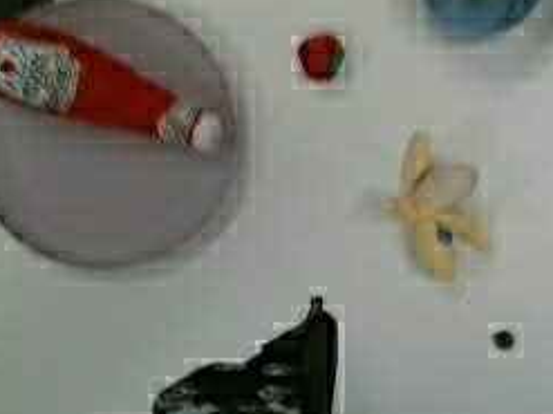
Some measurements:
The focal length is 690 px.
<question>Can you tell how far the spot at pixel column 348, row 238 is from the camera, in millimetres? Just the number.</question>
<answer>586</answer>
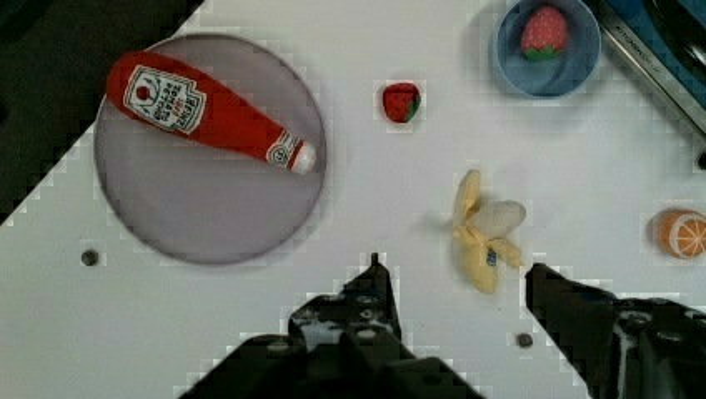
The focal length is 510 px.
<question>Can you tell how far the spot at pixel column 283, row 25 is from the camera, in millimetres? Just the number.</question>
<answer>568</answer>
